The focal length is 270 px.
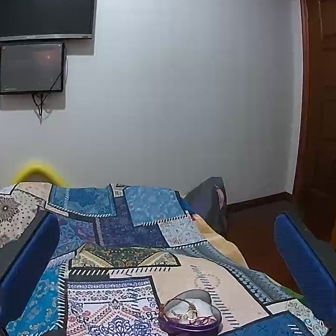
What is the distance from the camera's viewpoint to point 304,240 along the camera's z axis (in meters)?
0.097

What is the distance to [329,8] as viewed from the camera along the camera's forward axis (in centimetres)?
153.0

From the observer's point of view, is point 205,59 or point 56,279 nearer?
point 56,279

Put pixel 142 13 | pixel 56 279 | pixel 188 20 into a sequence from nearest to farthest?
pixel 56 279
pixel 142 13
pixel 188 20

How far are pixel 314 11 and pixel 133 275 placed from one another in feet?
7.582

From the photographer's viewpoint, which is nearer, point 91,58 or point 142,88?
point 91,58

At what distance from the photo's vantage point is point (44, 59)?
128.3 centimetres

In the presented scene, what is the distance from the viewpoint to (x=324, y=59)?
171.5cm

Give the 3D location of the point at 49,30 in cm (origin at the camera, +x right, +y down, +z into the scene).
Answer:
(-68.0, -76.5, 124.1)

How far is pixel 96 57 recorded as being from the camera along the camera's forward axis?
1453 millimetres

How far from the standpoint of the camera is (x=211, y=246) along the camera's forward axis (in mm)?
796

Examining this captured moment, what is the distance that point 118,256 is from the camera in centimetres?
57.1

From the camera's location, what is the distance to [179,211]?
3.164 ft

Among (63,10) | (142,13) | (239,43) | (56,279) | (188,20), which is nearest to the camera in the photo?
(56,279)

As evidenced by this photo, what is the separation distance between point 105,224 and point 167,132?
38.70 inches

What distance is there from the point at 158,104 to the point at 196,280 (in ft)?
4.381

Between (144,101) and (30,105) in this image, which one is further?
(144,101)

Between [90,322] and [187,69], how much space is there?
5.286 ft

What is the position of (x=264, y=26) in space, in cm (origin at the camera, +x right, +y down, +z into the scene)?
(79.0, -112.5, 181.0)

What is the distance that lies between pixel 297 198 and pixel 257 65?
1.225 metres

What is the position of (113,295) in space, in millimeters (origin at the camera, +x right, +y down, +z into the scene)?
(-104, 248, 463)

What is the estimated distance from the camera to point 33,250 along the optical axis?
3.78 inches

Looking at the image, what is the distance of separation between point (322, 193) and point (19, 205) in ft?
6.857
